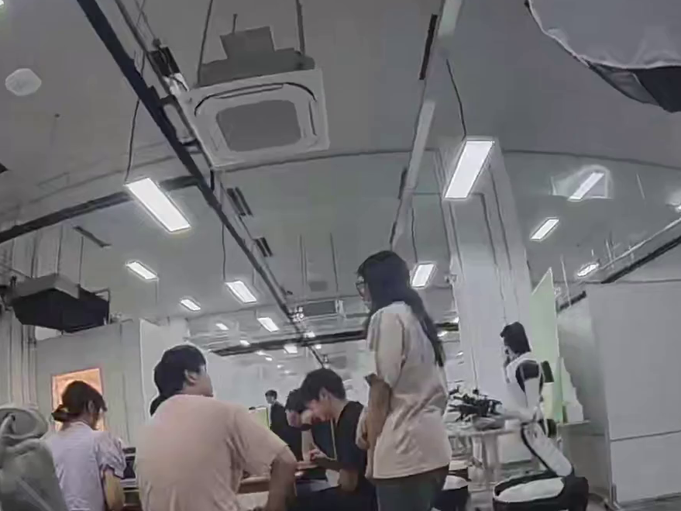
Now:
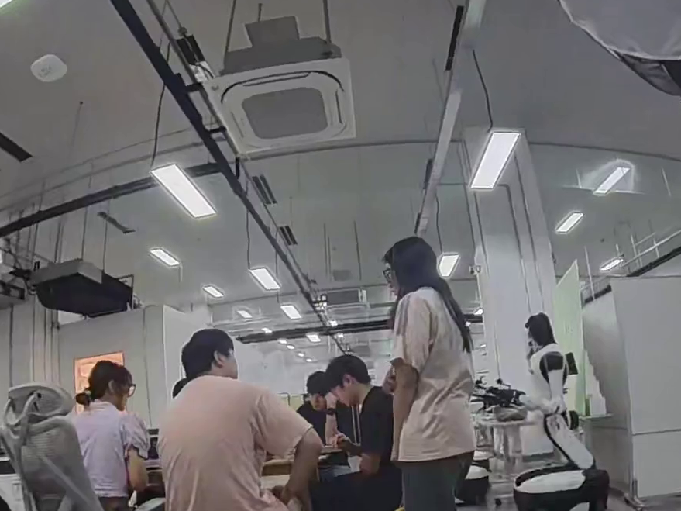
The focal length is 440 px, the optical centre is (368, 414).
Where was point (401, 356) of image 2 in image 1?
[374, 371]
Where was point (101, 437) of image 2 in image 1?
[76, 458]
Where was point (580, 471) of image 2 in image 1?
[559, 479]
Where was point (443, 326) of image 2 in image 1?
[415, 342]
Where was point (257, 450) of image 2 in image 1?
[234, 469]
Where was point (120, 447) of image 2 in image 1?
[96, 467]
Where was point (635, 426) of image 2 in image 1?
[613, 431]
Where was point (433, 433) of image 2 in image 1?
[407, 448]
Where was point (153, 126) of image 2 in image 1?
[128, 139]
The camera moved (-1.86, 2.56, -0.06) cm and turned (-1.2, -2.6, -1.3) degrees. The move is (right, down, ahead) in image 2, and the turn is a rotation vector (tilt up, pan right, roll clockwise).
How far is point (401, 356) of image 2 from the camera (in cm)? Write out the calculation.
Match in image 1: (374, 371)
Lens distortion: small
With the camera's turn undone = (374, 371) rotated by (1.2, 2.6, 1.3) degrees = (395, 362)
Parallax in x = 395 - 401 = -6 px, too small to triangulate
Estimated depth ≈ 146.6 cm
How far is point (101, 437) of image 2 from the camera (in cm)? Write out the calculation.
Match in image 1: (76, 458)
Lens distortion: too large to triangulate
Estimated depth ≈ 162.4 cm
